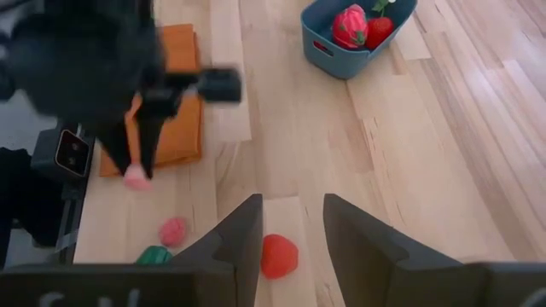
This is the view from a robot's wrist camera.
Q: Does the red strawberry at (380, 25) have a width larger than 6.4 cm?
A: nope
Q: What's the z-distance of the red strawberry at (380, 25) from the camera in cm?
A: about 38.0 cm
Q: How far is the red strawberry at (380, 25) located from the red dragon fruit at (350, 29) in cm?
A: about 5.3 cm
